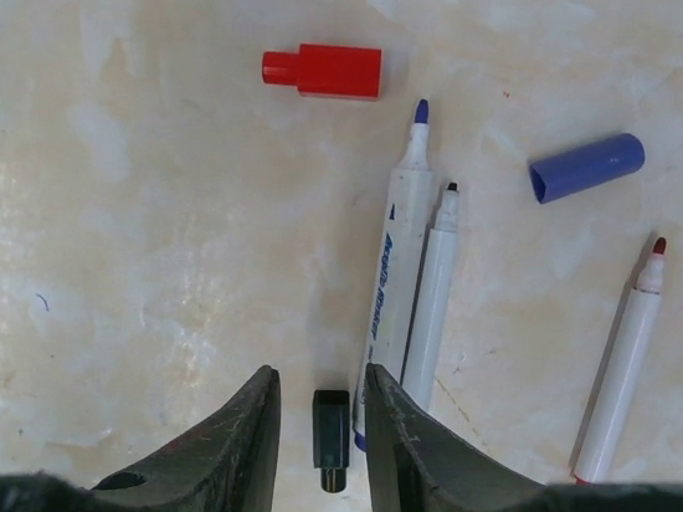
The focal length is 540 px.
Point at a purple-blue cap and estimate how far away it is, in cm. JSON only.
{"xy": [575, 170], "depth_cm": 15.7}
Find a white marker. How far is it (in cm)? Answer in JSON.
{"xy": [407, 210], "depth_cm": 16.1}
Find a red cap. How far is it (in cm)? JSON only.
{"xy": [334, 71], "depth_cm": 15.1}
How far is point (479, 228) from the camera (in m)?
0.170
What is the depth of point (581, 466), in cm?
18.3
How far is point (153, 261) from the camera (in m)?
0.175
